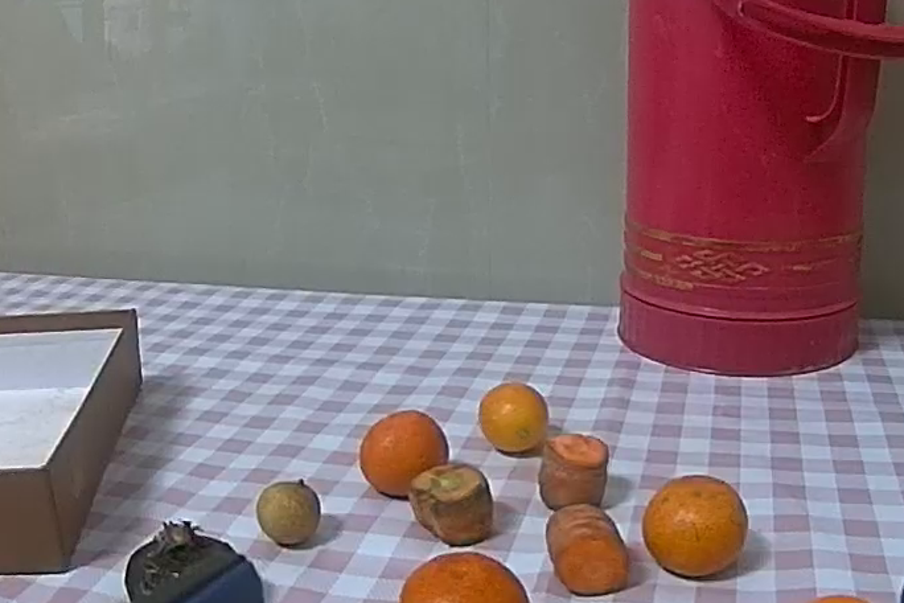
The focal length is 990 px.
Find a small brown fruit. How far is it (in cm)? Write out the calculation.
Pixel: (451, 499)
Opposite edges: (414, 515), (490, 496)
Apparent span = sqrt((490 - 414)^2 + (515 - 496)^2) = 78 px
Real span ≈ 3.2 cm
Depth = focal length * real span / apparent span = 990 * 3.2 / 78 = 40.6 cm
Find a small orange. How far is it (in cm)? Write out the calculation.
Pixel: (693, 522)
Opposite edges: (648, 507), (743, 545)
Apparent span = sqrt((743 - 648)^2 + (545 - 507)^2) = 102 px
Real span ≈ 3.8 cm
Depth = focal length * real span / apparent span = 990 * 3.8 / 102 = 36.9 cm
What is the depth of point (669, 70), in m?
0.550
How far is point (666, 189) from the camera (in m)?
0.571
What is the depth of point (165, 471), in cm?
44.1
